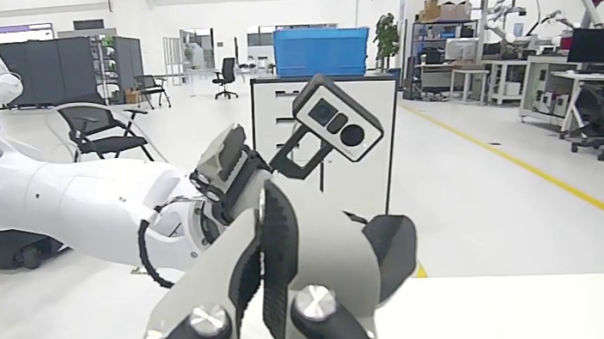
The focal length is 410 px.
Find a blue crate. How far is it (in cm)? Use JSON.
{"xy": [302, 52], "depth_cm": 207.0}
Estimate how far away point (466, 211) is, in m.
2.623
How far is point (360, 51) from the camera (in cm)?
202.9
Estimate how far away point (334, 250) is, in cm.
9.8
